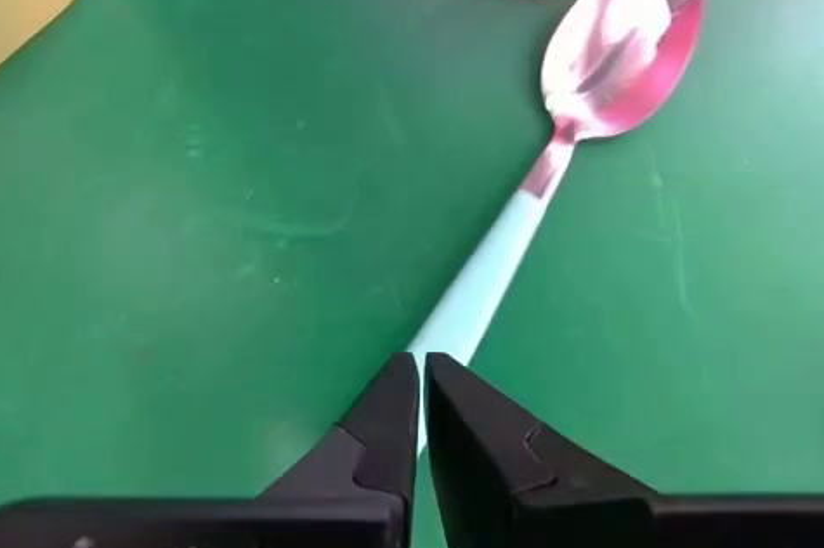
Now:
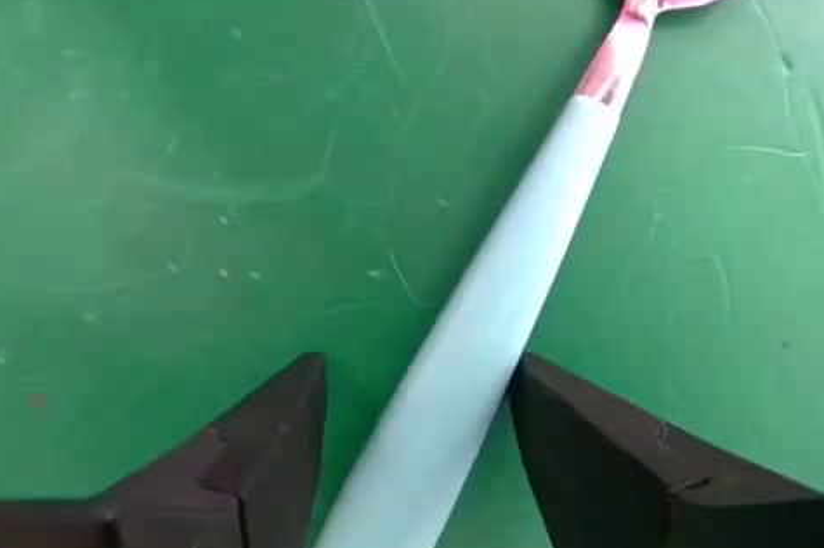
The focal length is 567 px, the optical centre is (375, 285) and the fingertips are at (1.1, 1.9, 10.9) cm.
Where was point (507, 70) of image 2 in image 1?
[476, 164]
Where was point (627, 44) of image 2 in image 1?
[556, 157]
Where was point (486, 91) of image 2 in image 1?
[461, 177]
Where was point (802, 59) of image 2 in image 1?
[672, 177]
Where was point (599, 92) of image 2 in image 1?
[535, 189]
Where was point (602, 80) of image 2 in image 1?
[538, 181]
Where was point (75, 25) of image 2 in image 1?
[193, 108]
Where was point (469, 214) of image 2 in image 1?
[442, 255]
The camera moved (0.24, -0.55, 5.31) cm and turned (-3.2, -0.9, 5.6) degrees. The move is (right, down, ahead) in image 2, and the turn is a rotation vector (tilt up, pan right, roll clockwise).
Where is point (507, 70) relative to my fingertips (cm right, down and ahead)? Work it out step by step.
Same point in image 1: (476, 164)
Lens distortion: small
Corrected for the turn = (476, 164) rotated by (3.2, 0.9, -5.6) degrees = (473, 120)
Disparity in y = 120 − 70 = 50 px
Pixels from centre = 120 − 285 = -165 px
Depth = (focal length × move down − pixels from centre × move ahead) ÷ disparity = (567 × (-0.55) − (-165) × 5.31) ÷ 50 = (-311.85 − (-876.15)) ÷ 50 = 564.3 ÷ 50 = 11.3 cm
Right of the camera = (x − centre x) × depth ÷ focal length = (507 − 375) × 11.3 ÷ 567 = 2.6 cm
Down from the camera = (y − centre y) × depth ÷ focal length = (70 − 285) × 11.3 ÷ 567 = -4.3 cm
Offset = (right, down, depth) − fingertips = (2.6, -4.3, 11.3) − (1.1, 1.9, 10.9) = (1.5, -6.2, 0.4) cm
Would closing now pinch that exact spot? no
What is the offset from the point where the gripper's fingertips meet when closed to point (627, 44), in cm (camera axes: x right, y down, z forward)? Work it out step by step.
Same point in image 1: (556, 157)
Lens distortion: small
Corrected for the turn = (556, 157) rotated by (3.2, 0.9, -5.6) degrees = (553, 105)
Disparity in x = 553 − 627 = -74 px
Pixels from centre = 553 − 375 = 178 px
Depth = (focal length × move right − pixels from centre × move ahead) ÷ disparity = (567 × 0.24 − 178 × 5.31) ÷ (-74) = (136.08 − 945.18) ÷ (-74) = -809.1 ÷ (-74) = 10.9 cm
Right of the camera = (x − centre x) × depth ÷ focal length = (627 − 375) × 10.9 ÷ 567 = 4.8 cm
Down from the camera = (y − centre y) × depth ÷ focal length = (44 − 285) × 10.9 ÷ 567 = -4.6 cm
Offset = (right, down, depth) − fingertips = (4.8, -4.6, 10.9) − (1.1, 1.9, 10.9) = (3.7, -6.5, 0.0) cm
Would closing now pinch that exact spot? no
